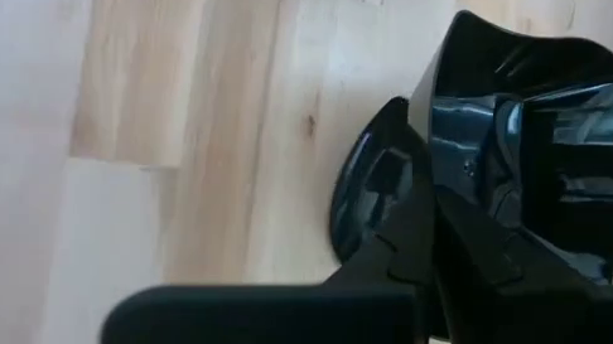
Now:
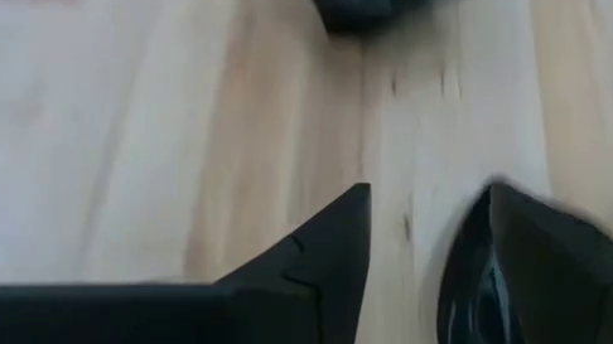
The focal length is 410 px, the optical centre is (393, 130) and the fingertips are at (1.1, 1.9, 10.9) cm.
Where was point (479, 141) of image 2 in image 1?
[391, 52]
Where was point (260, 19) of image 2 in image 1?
out of view
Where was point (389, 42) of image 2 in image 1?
out of view
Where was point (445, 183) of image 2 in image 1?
[353, 87]
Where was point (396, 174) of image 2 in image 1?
[306, 71]
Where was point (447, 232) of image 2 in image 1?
[347, 133]
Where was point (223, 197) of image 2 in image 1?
[116, 69]
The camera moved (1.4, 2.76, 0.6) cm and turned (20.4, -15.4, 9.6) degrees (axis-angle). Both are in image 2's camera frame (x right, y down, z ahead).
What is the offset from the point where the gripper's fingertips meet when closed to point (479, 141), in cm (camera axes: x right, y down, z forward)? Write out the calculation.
Match in image 1: (391, 52)
Lens distortion: small
With the camera's turn undone = (391, 52) rotated by (-20.4, 15.4, -9.6) degrees = (503, 191)
Shift in y = 191 − 141 = 50 px
Pixels from centre = 191 − 130 = 61 px
Depth = (focal length × move down − pixels from centre × move ahead) ÷ shift = (410 × 2.76 − 61 × 0.6) ÷ 50 = (1131.6 − 36.6) ÷ 50 = 1095 ÷ 50 = 21.9 cm
Right of the camera = (x − centre x) × depth ÷ focal length = (479 − 393) × 21.9 ÷ 410 = 4.6 cm
Down from the camera = (y − centre y) × depth ÷ focal length = (141 − 130) × 21.9 ÷ 410 = 0.6 cm
From the fingertips = (right, down, depth) − fingertips = (4.6, 0.6, 21.9) − (1.1, 1.9, 10.9) = (3.5, -1.3, 11.0) cm
If I closed now, would that point be between the fingertips? no
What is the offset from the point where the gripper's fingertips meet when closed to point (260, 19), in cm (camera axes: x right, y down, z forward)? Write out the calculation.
Match in image 1: out of view, so can't triangulate
Estimated depth ≈ 23.4 cm
Right of the camera = (x − centre x) × depth ÷ focal length = (260 − 393) × 23.4 ÷ 410 = -7.6 cm
Down from the camera = (y − centre y) × depth ÷ focal length = (19 − 130) × 23.4 ÷ 410 = -6.3 cm
From the fingertips = (right, down, depth) − fingertips = (-7.6, -6.3, 23.4) − (1.1, 1.9, 10.9) = (-8.7, -8.2, 12.5) cm
If I closed now, would that point be between the fingertips? no
